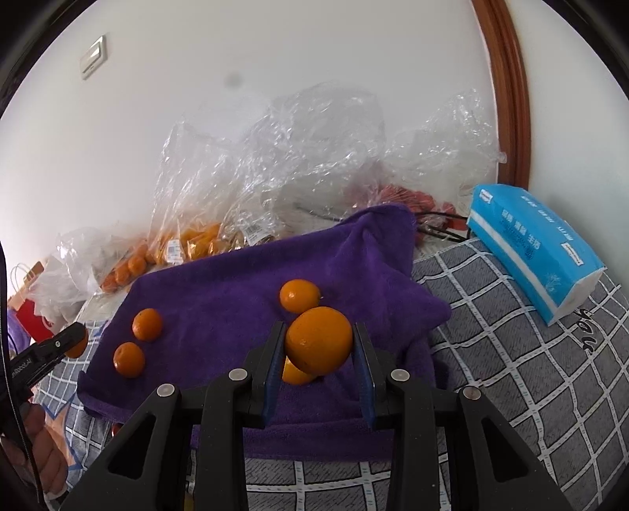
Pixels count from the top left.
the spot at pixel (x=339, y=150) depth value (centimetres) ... 23.2
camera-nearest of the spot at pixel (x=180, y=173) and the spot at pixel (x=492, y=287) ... spot at pixel (x=492, y=287)
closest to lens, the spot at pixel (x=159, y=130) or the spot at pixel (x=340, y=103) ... spot at pixel (x=340, y=103)
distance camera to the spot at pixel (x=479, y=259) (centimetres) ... 20.5
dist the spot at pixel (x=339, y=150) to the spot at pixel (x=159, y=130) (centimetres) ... 35.1
